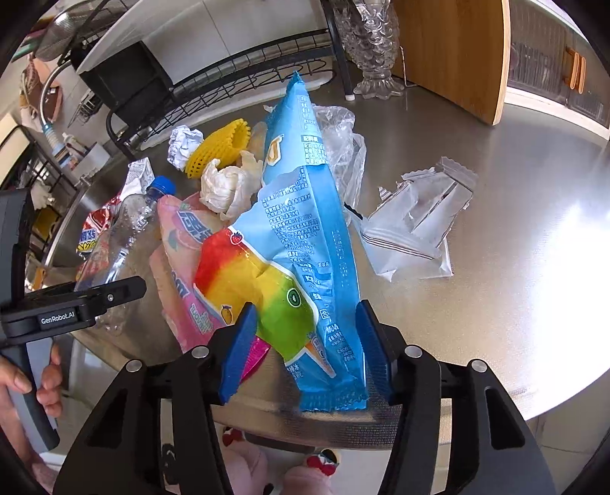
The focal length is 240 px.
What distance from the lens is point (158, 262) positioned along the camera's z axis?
6.85 inches

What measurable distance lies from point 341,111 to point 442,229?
0.141 m

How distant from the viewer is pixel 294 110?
0.412 ft

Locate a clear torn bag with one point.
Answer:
[415,225]

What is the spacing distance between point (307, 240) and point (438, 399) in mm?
87

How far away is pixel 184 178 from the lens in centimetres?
25.8

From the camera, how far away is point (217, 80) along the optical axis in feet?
0.735

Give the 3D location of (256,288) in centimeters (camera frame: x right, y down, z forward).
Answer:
(-2.4, 2.0, 11.6)

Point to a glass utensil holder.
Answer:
(374, 50)

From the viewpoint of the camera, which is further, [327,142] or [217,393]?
[327,142]

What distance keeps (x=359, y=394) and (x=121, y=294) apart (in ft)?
0.595

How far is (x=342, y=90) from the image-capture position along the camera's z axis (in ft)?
0.901

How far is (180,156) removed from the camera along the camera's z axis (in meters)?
0.245

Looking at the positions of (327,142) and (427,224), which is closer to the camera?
(427,224)

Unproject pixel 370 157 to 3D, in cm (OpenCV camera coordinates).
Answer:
(5.9, -8.1, 18.9)

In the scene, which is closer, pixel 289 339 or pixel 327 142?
pixel 289 339

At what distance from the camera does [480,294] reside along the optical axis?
0.362 feet

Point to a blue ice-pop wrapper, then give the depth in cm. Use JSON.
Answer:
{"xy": [305, 236], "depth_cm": 11.2}

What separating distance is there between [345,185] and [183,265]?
125 mm

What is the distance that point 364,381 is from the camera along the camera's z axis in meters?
0.103
